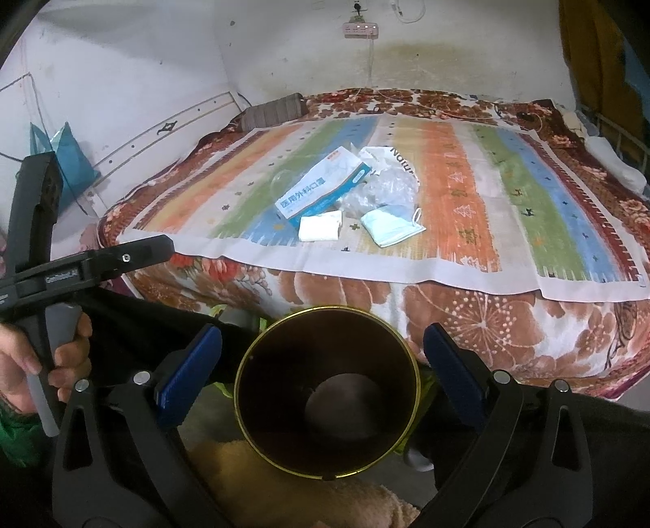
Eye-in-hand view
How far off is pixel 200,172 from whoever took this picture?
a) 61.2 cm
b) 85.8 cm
b)
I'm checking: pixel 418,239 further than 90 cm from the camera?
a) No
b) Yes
a)
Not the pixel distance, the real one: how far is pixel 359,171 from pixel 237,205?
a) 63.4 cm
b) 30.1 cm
b)
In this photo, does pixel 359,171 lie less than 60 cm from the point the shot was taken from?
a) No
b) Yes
b)
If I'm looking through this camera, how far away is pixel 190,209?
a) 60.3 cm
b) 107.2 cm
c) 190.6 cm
a)
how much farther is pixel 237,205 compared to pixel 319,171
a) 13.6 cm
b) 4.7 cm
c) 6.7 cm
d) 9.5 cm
d)
